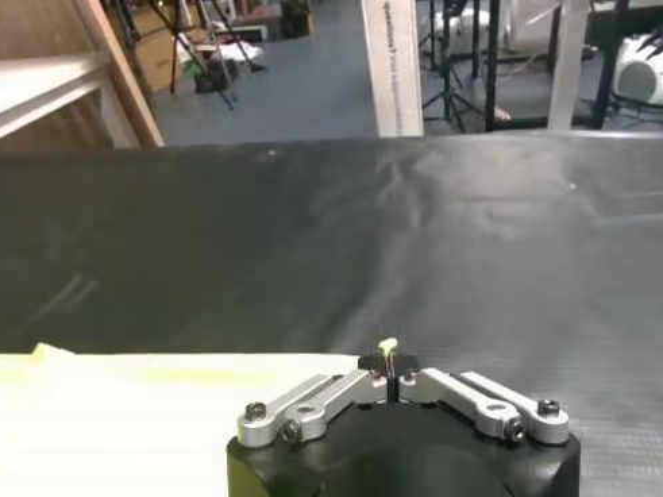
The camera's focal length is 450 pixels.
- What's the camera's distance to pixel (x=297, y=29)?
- 182.5 inches
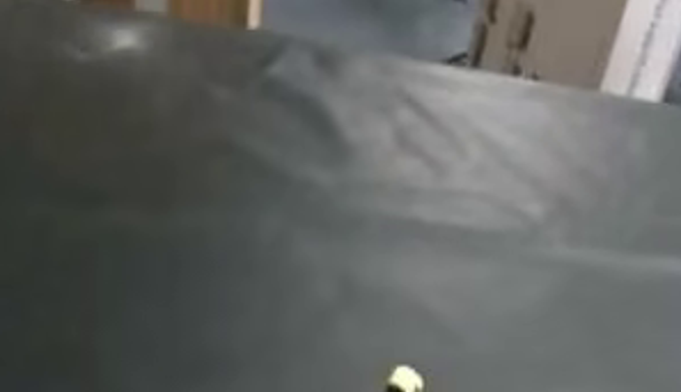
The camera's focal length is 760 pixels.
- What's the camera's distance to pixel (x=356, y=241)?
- 13.0 inches
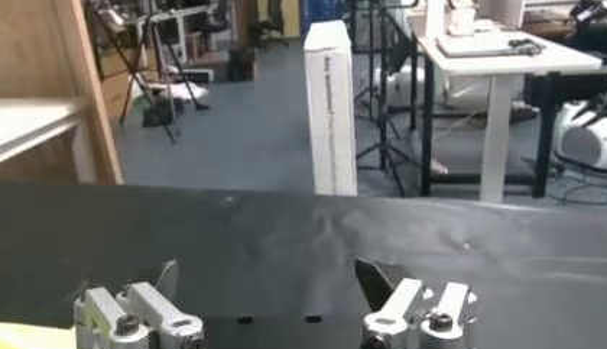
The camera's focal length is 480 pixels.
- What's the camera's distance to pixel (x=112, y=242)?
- 20.8 inches
